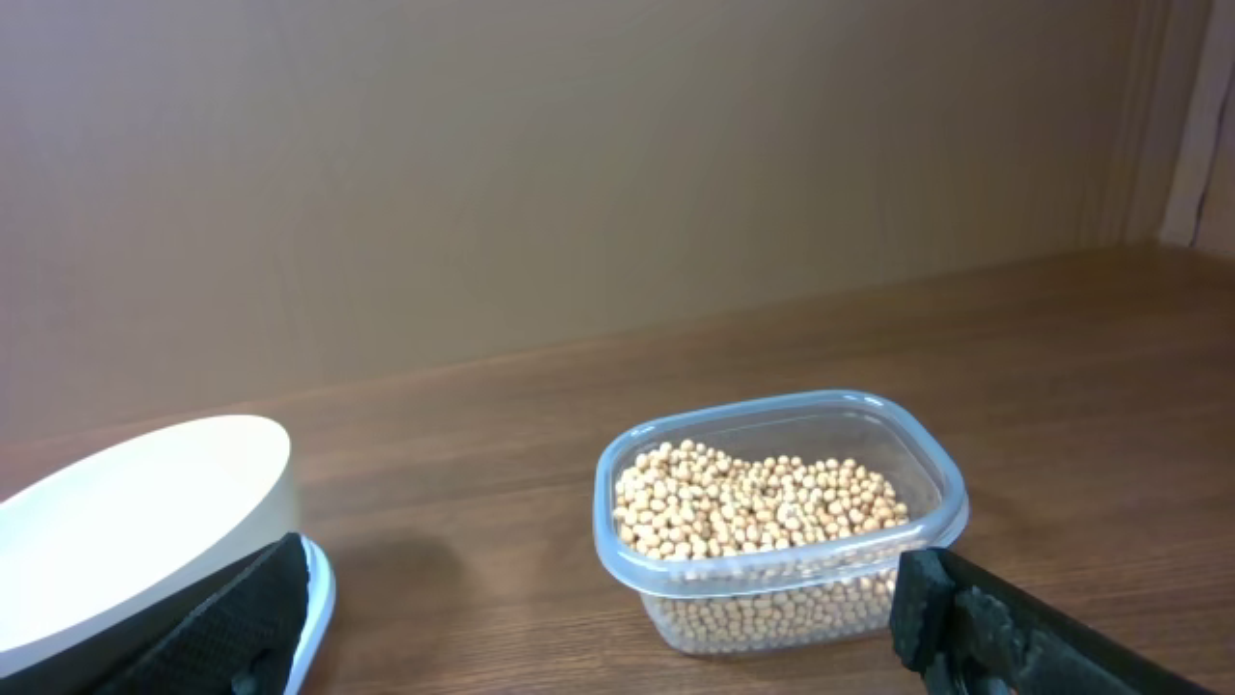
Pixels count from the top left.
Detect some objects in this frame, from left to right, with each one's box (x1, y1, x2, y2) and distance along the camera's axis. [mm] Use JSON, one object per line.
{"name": "white container", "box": [0, 415, 297, 678], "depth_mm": 365}
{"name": "clear plastic container", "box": [594, 390, 969, 654], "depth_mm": 257}

